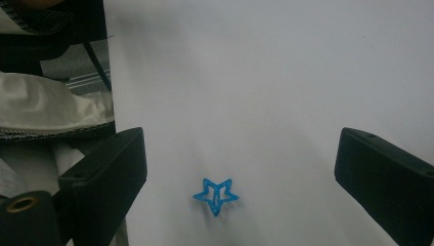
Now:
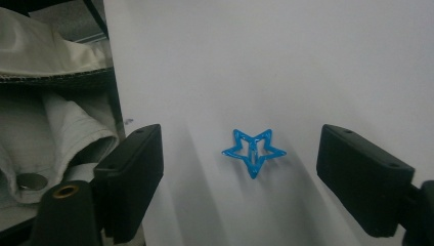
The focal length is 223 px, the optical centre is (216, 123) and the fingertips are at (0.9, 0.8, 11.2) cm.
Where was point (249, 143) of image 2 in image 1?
[214, 189]
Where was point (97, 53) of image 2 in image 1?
[99, 106]
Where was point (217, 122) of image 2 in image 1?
[191, 172]
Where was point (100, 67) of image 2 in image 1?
[101, 119]
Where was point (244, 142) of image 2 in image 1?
[210, 189]
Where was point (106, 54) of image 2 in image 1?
[107, 106]
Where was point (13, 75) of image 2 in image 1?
[35, 131]
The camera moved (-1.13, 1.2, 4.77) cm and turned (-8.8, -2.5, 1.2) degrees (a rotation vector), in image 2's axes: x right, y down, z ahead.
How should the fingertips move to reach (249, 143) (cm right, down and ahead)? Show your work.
In image 1: (214, 189)
Lens distortion: small
With the camera's turn undone = (214, 189) rotated by (8.8, 2.5, -1.2) degrees = (225, 153)
Disparity in x = 225 - 249 = -24 px
Pixels from centre = 225 - 216 = 9 px
Depth = (focal length × move right - pixels from centre × move ahead) / disparity = (223 × (-1.13) - 9 × 4.77) / (-24) = (-251.99 - 42.93) / (-24) = -294.92 / (-24) = 12.3 cm
Right of the camera = (x - centre x) × depth / focal length = (249 - 216) × 12.3 / 223 = 1.8 cm
Down from the camera = (y - centre y) × depth / focal length = (143 - 123) × 12.3 / 223 = 1.1 cm
Offset = (right, down, depth) - fingertips = (1.8, 1.1, 12.3) - (0.9, 0.8, 11.2) = (0.9, 0.3, 1.1) cm
Between the fingers? maybe
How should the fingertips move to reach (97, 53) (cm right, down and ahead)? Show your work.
In image 1: (99, 106)
Lens distortion: small
With the camera's turn undone = (99, 106) rotated by (8.8, 2.5, -1.2) degrees = (108, 74)
Disparity in y = 74 - 53 = 21 px
Pixels from centre = 74 - 123 = -49 px
Depth = (focal length × move down - pixels from centre × move ahead) / disparity = (223 × 1.2 - (-49) × 4.77) / 21 = (267.6 - (-233.73)) / 21 = 501.33 / 21 = 23.9 cm
Right of the camera = (x - centre x) × depth / focal length = (97 - 216) × 23.9 / 223 = -12.8 cm
Down from the camera = (y - centre y) × depth / focal length = (53 - 123) × 23.9 / 223 = -7.5 cm
Offset = (right, down, depth) - fingertips = (-12.8, -7.5, 23.9) - (0.9, 0.8, 11.2) = (-13.7, -8.3, 12.7) cm
Between the fingers? no
